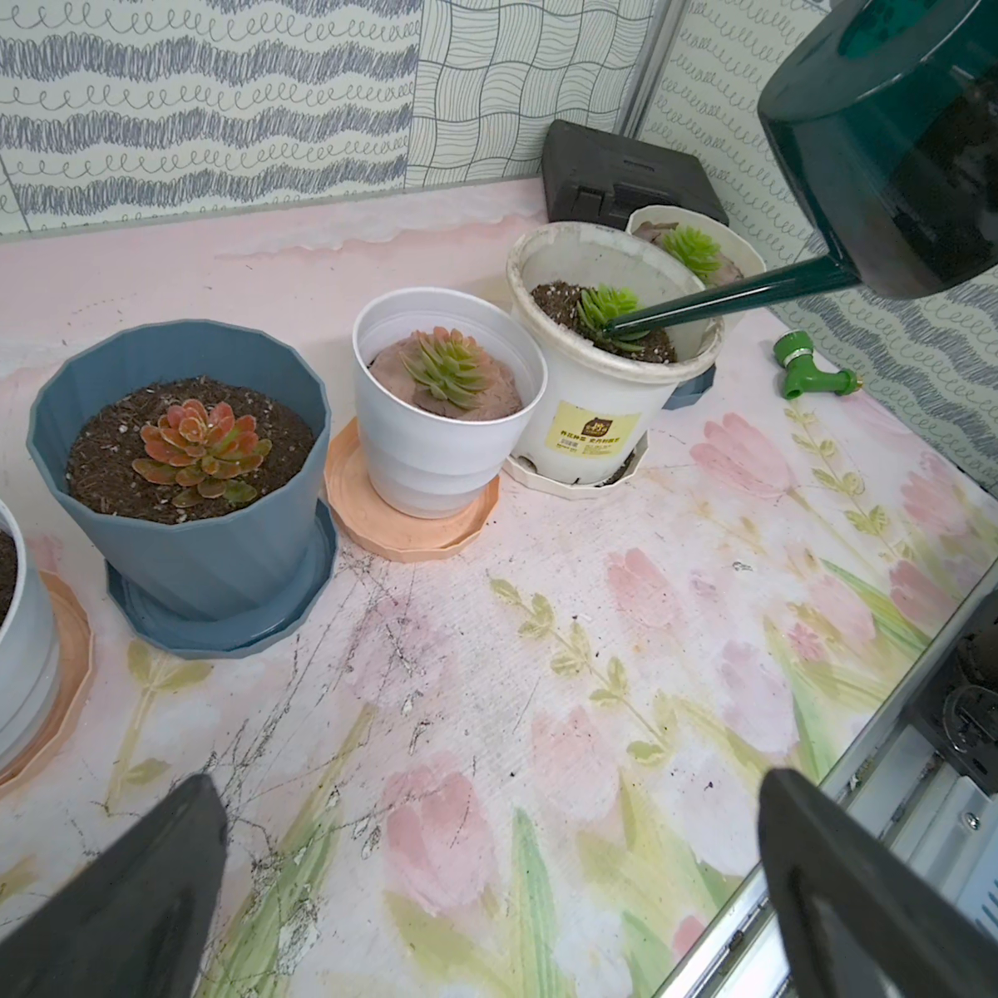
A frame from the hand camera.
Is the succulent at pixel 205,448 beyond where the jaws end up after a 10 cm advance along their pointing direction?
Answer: yes
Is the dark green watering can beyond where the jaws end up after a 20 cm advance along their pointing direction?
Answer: yes
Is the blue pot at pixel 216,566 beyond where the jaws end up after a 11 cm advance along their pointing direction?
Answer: yes
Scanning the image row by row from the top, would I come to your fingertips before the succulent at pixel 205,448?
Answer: No.
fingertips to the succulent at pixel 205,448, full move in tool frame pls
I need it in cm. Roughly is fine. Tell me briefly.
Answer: It's 15 cm left, 3 cm down and 21 cm forward.
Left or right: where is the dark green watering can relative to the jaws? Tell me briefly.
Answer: right
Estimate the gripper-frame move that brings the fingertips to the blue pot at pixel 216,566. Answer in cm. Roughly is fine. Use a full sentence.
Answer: It's 14 cm left, 7 cm down and 17 cm forward in the gripper's frame.
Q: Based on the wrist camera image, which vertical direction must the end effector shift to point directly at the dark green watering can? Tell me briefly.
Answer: Direction: up.
